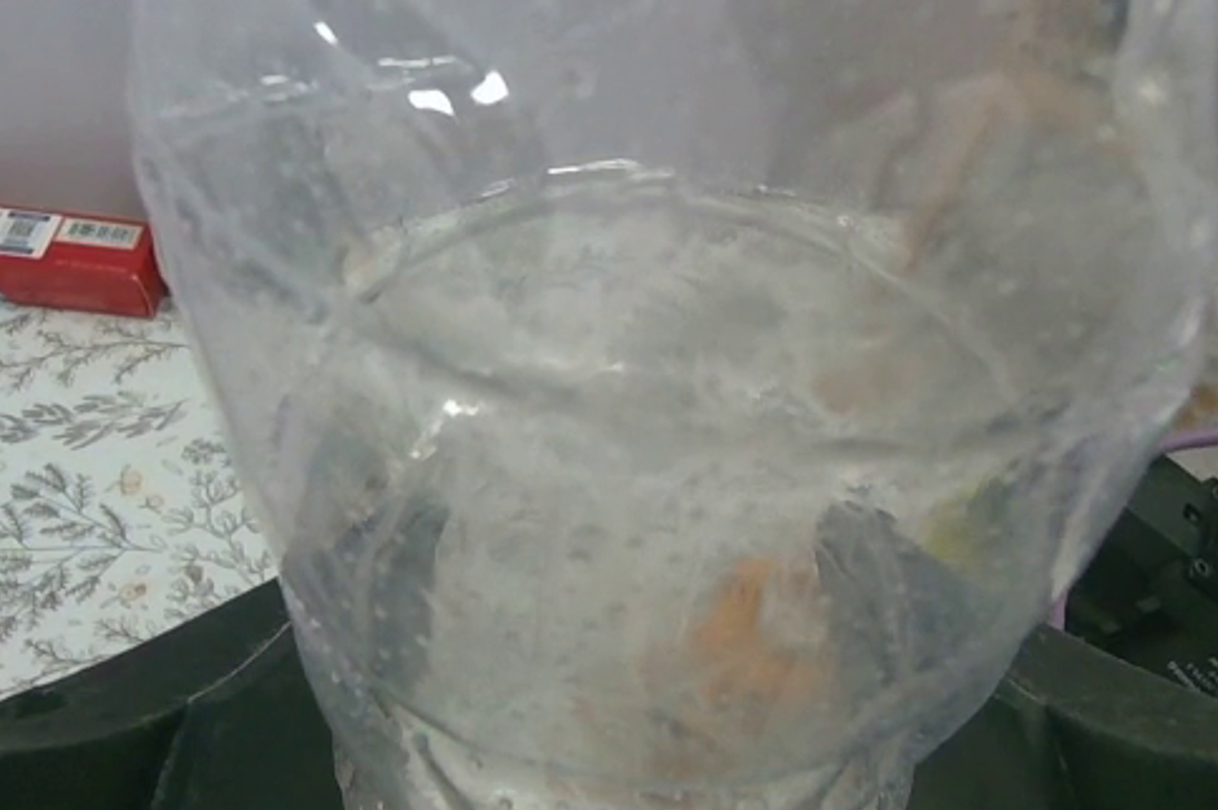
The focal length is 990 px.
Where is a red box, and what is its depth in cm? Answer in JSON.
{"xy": [28, 257], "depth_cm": 57.4}
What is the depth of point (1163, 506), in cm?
35.0
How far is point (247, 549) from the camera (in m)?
0.535
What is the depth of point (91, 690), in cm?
7.8
